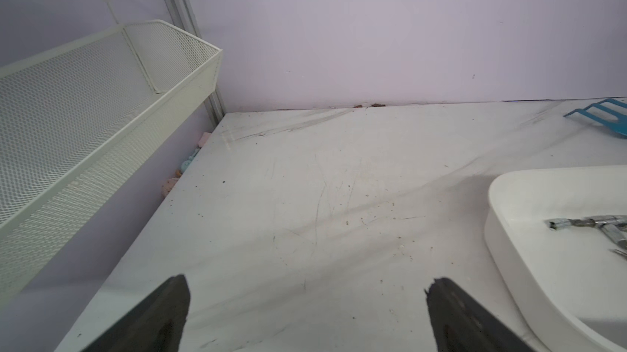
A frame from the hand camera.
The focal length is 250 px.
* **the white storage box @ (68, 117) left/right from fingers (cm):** left 27.5
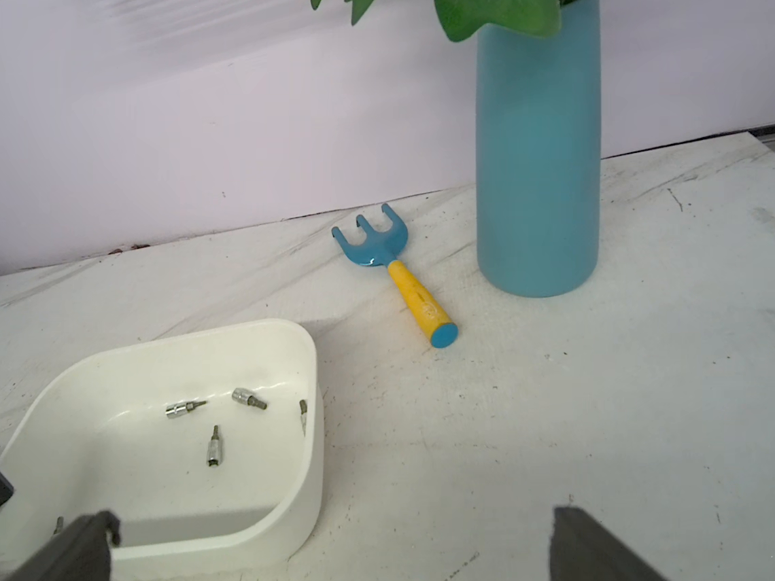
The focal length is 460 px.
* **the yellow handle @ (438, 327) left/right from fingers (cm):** right 9.0
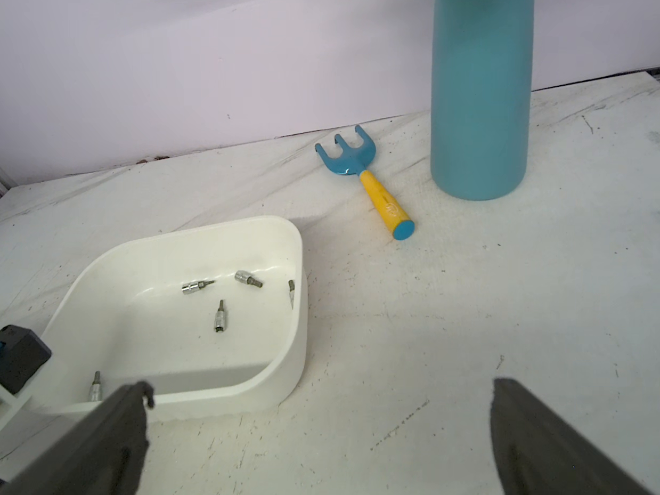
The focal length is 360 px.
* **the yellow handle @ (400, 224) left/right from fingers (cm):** right 8.6
